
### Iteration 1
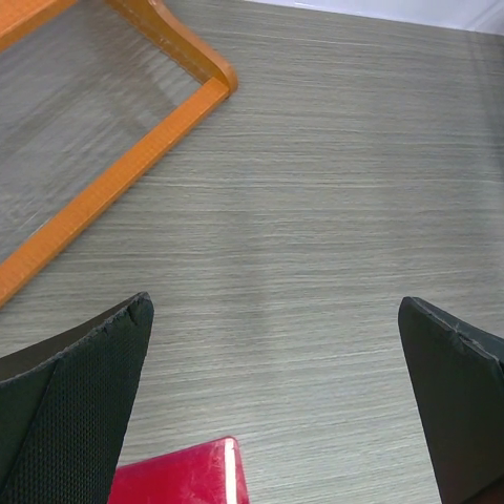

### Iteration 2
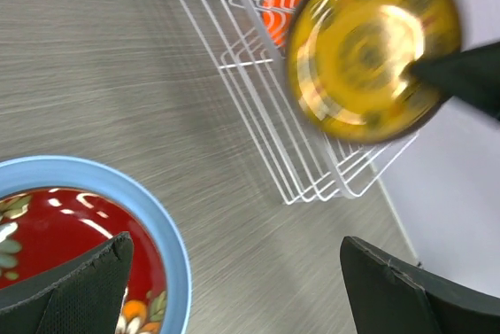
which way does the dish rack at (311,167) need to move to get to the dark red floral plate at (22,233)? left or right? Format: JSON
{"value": "left"}
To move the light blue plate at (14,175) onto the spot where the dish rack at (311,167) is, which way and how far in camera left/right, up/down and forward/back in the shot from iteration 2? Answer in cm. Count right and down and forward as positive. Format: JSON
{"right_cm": 26.9, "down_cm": -3.2, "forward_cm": 29.7}
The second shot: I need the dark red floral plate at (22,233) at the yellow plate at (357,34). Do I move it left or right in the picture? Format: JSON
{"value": "right"}
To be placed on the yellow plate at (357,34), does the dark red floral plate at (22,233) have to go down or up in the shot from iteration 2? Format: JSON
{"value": "up"}
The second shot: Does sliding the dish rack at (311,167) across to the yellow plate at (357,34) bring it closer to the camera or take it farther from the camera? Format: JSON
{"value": "closer"}
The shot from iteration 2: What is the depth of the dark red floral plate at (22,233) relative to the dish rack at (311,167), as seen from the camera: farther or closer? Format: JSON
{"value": "closer"}
